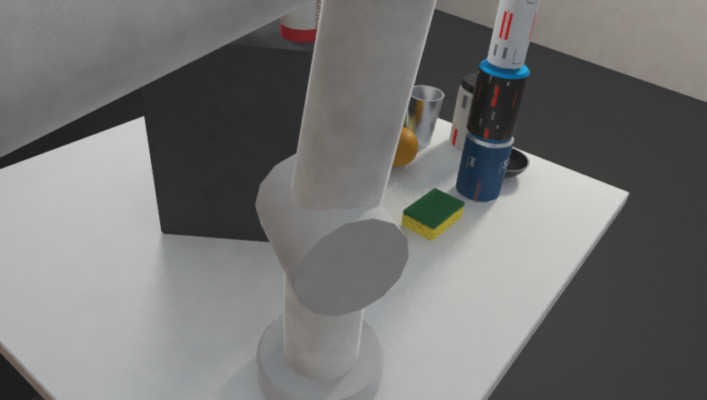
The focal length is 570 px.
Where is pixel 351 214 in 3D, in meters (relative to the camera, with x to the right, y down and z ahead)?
(-0.002, 0.012, 0.463)

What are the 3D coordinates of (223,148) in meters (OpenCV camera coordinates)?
(-0.166, -0.065, 0.732)

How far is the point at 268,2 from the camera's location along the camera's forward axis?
12.10 inches

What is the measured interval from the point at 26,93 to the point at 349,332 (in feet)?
1.275

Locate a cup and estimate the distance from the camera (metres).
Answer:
(423, 112), 1.026 metres

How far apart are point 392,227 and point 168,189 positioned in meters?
0.408

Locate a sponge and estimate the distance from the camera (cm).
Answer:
(433, 213), 85.5 cm

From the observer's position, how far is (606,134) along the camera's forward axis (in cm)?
265.0

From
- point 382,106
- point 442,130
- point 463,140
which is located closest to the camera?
point 382,106

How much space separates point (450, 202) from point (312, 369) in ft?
1.298

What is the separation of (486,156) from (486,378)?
363 millimetres

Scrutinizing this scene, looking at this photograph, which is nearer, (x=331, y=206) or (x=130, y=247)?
(x=331, y=206)

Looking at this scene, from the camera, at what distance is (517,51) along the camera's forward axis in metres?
0.811

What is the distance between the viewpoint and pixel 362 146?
17.29 inches

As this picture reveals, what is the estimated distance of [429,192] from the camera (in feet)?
2.953

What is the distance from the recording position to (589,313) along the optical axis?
5.519 ft

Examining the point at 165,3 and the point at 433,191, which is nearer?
the point at 165,3

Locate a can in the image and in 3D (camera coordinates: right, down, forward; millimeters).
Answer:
(483, 168), at (203, -49, 900)

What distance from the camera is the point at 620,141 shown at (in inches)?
102.58

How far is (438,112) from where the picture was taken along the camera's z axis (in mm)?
1038
